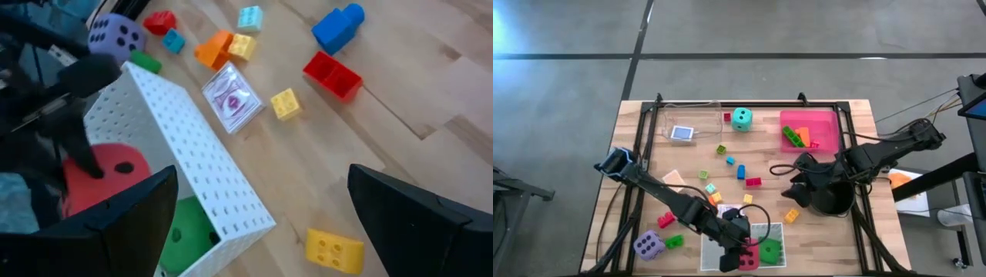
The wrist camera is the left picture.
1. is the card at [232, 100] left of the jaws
Yes
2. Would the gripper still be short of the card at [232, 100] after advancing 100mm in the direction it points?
Yes
